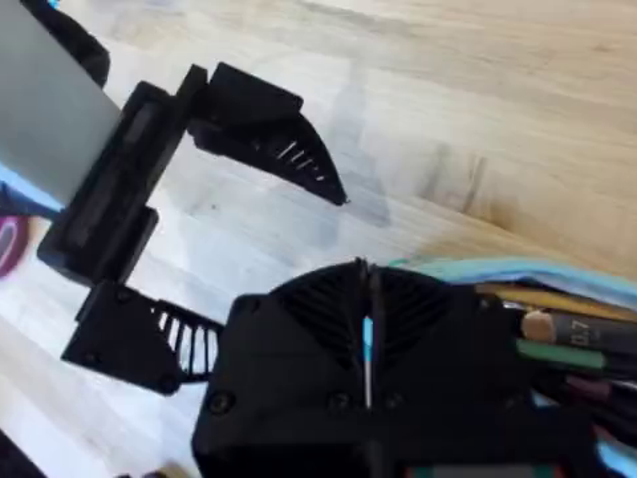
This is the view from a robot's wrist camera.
Is the camera more than 24 centimetres away from the spot at pixel (348, 250)? True or false?
Answer: True.
Range to the spot at pixel (382, 98)?
Answer: 40.2 centimetres.
Order the spot at pixel (548, 369) and the spot at pixel (424, 198) by distance to the camera: which is closest?
Answer: The spot at pixel (548, 369).
Tell me if the spot at pixel (57, 240) is nearer to the camera than 10 centimetres. True or false?
Answer: False.
The spot at pixel (112, 124) and the spot at pixel (623, 197): which of them is farther from the lens?
Answer: The spot at pixel (623, 197).
Please determine how far apart the spot at pixel (348, 250) and the spot at pixel (424, 198) are.
Answer: 7.2 centimetres.
